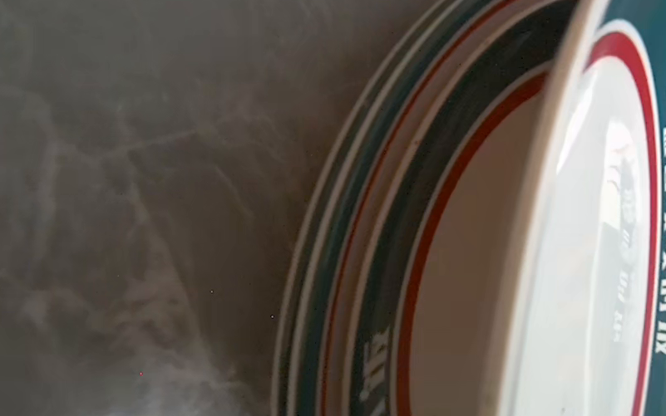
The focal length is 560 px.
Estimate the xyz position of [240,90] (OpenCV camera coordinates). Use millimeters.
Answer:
(-18, -23, 126)

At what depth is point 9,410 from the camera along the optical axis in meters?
0.115

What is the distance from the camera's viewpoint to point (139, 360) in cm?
12.3

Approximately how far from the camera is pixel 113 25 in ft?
0.373

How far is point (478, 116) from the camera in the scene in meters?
0.120

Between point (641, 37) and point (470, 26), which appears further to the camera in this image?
point (641, 37)

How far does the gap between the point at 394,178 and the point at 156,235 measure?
1.85 inches

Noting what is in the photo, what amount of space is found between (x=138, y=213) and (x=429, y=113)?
5.8cm

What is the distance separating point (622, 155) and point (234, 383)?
118 millimetres

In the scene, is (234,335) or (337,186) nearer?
(337,186)

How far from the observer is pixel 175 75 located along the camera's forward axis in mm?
120

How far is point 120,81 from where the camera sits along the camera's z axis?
4.55 inches

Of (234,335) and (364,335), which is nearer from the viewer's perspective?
(364,335)

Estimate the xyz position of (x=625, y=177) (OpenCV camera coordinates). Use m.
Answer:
(0.090, -0.009, 0.157)

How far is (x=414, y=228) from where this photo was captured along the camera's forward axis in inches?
4.57

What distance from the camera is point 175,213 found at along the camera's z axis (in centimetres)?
12.3
